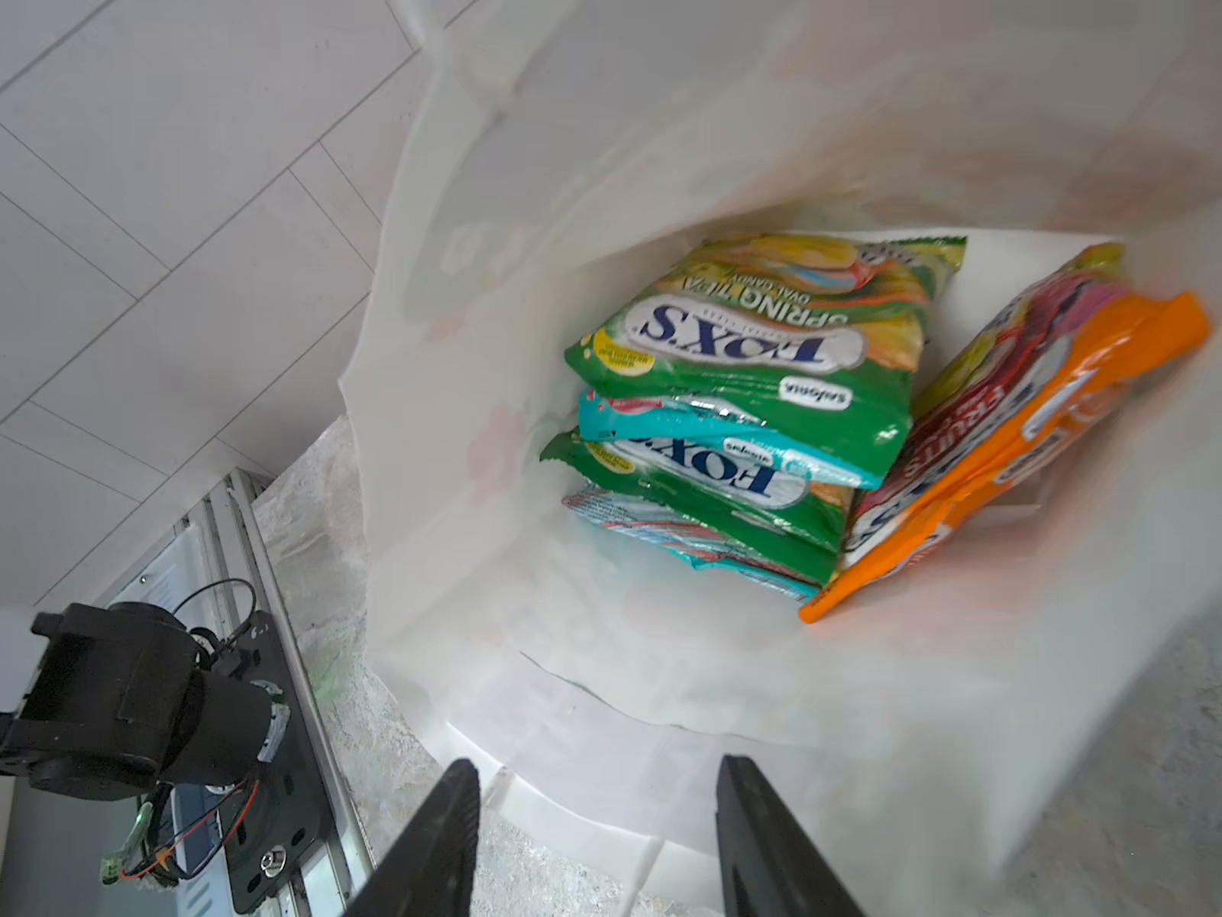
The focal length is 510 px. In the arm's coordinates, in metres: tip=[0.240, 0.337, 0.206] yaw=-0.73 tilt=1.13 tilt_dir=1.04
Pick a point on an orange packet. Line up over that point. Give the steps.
Orange packet: at (1043, 371)
Going straight down, the gripper lands at: (749, 845)
Offset right in the picture ≈ 0.132 m
Offset up in the picture ≈ 0.112 m
Picture right, in the arm's axes = (cos(yaw), sin(yaw)) = (cos(-0.73), sin(-0.73)) = (0.745, -0.667)
Picture up, in the arm's axes = (-sin(yaw), cos(yaw)) = (0.667, 0.745)
Move = offset right × picture right + offset up × picture up = 0.132 × (0.745, -0.667) + 0.112 × (0.667, 0.745) = (0.173, -0.005) m
Goal = tip + move = (0.240, 0.337) + (0.173, -0.005) = (0.413, 0.332) m
Distance to move = √(0.173² + (-0.005)²) = 0.173 m
Already lined up (within 0.02 m)? 0.173 ≥ 0.02, so no
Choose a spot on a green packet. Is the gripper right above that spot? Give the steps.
Green packet: at (763, 507)
Going straight down, the gripper lands at: (749, 845)
Offset right in the picture ≈ 0.038 m
Offset up in the picture ≈ 0.106 m
Picture right, in the arm's axes = (cos(yaw), sin(yaw)) = (cos(-0.73), sin(-0.73)) = (0.745, -0.667)
Picture up, in the arm's axes = (-sin(yaw), cos(yaw)) = (0.667, 0.745)
Move = offset right × picture right + offset up × picture up = 0.038 × (0.745, -0.667) + 0.106 × (0.667, 0.745) = (0.099, 0.054) m
Goal = tip + move = (0.240, 0.337) + (0.099, 0.054) = (0.339, 0.391) m
Distance to move = √(0.099² + 0.054²) = 0.113 m
Lined up (within 0.02 m)? 0.113 ≥ 0.02, so no
